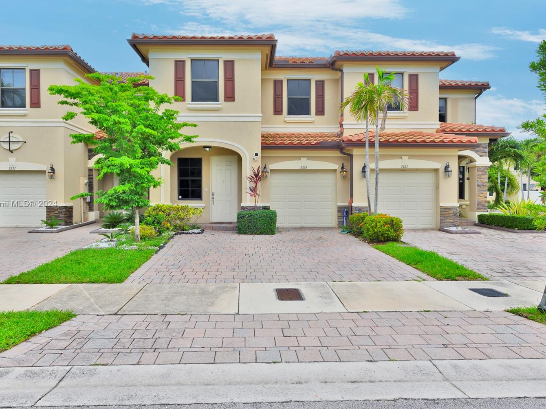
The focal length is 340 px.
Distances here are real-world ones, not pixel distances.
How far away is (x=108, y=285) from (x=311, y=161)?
10.1 meters

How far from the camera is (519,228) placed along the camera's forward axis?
44.4ft

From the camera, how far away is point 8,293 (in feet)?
17.6

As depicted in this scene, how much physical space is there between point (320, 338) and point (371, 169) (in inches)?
424

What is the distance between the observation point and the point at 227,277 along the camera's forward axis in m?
6.63

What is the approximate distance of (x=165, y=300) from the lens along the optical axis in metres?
5.21

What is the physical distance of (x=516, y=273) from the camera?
23.9ft

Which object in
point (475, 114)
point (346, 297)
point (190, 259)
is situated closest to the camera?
point (346, 297)

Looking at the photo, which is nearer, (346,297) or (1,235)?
(346,297)

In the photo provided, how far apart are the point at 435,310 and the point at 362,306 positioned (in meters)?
1.02

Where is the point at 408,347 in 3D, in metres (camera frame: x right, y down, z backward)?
(1.48, 1.57, -3.85)

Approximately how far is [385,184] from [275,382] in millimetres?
12119

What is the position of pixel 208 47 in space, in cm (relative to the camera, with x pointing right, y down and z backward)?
(-253, -617, -1327)

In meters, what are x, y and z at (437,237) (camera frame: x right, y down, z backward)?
(5.58, 1.13, -12.06)

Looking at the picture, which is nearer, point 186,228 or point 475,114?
point 186,228

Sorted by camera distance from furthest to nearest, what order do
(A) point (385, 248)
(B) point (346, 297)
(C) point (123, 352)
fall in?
1. (A) point (385, 248)
2. (B) point (346, 297)
3. (C) point (123, 352)

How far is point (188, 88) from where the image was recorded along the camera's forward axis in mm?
13453

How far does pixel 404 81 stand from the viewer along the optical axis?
1515 centimetres

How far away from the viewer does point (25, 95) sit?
13349 mm

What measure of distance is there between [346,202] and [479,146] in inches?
268

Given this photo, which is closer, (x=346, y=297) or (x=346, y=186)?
(x=346, y=297)

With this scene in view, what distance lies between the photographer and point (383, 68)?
14779 millimetres

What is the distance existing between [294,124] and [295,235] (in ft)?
18.9
